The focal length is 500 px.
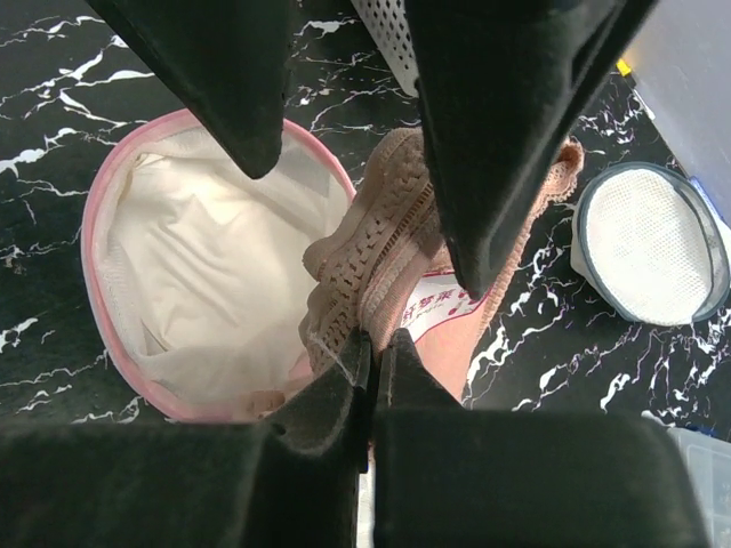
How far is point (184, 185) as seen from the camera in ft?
0.94

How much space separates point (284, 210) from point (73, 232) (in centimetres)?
13.3

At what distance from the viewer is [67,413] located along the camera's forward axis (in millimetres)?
298

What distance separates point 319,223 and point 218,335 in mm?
93

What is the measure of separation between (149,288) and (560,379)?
1.128 ft

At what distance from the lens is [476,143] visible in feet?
0.23

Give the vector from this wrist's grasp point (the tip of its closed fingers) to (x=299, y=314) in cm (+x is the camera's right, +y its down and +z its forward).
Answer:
(-4.5, 0.6, 16.4)

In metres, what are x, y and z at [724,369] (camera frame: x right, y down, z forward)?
(0.408, 0.108, 0.525)

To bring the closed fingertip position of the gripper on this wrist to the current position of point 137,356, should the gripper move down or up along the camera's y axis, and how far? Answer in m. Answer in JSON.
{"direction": "down", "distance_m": 0.021}

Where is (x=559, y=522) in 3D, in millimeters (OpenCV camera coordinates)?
(11, 15, 28)

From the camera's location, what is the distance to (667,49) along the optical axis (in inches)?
22.47

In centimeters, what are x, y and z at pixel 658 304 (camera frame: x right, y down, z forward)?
(27.9, 2.9, 44.7)

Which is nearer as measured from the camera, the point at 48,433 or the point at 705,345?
the point at 48,433

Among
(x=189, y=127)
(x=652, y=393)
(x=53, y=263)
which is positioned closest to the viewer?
(x=189, y=127)

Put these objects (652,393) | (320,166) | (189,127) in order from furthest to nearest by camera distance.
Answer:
(652,393) → (320,166) → (189,127)

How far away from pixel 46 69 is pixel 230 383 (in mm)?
249

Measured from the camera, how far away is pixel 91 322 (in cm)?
31.6

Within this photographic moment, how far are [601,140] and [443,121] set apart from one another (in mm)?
556

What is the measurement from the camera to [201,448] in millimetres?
33

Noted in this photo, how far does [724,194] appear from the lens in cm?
59.7

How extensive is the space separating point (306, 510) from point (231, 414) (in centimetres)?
24.5

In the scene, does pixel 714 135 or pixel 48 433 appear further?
pixel 714 135

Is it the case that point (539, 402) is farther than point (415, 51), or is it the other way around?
point (539, 402)

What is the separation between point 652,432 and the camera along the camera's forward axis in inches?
1.22

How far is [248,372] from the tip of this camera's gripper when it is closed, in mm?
155

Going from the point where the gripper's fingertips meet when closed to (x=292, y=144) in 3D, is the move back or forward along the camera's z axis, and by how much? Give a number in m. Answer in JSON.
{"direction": "forward", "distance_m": 0.133}

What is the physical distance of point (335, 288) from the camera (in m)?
0.14
